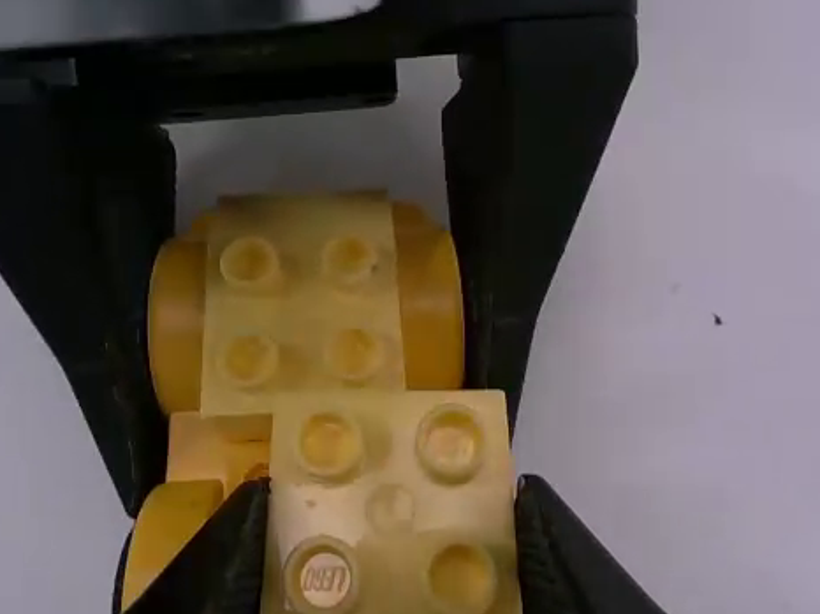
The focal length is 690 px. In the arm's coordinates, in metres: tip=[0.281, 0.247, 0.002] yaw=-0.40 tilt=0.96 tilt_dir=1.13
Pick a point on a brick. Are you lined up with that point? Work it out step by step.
Brick: pixel (389, 514)
Spot straight below the gripper: (396, 519)
Gap right in the picture: about -0.001 m
Gap up in the picture: about 0.000 m
Picture right, in the arm's axes = (cos(yaw), sin(yaw)) = (cos(-0.40), sin(-0.40)) = (0.921, -0.389)
Picture up, in the arm's axes = (-sin(yaw), cos(yaw)) = (0.389, 0.921)
Move = gap right * picture right + gap up * picture up = -0.001 * (0.921, -0.389) + 0.000 * (0.389, 0.921) = (-0.001, 0.000) m
Target = tip + move = (0.281, 0.247) + (-0.001, 0.000) = (0.280, 0.247) m
Length of the move = sqrt((-0.001)^2 + 0.000^2) = 0.001 m
Lined up (within 0.02 m)? 0.001 < 0.02, so yes
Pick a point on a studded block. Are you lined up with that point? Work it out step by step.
Studded block: pixel (303, 299)
Spot straight below the gripper: (396, 519)
Gap right in the picture: about -0.014 m
Gap up in the picture: about 0.034 m
Picture right, in the arm's axes = (cos(yaw), sin(yaw)) = (cos(-0.40), sin(-0.40)) = (0.921, -0.389)
Picture up, in the arm's axes = (-sin(yaw), cos(yaw)) = (0.389, 0.921)
Move = gap right * picture right + gap up * picture up = -0.014 * (0.921, -0.389) + 0.034 * (0.389, 0.921) = (0.000, 0.037) m
Target = tip + move = (0.281, 0.247) + (0.000, 0.037) = (0.281, 0.284) m
Length of the move = sqrt(0.000^2 + 0.037^2) = 0.037 m
Lined up (within 0.02 m)? 0.037 >= 0.02, so no
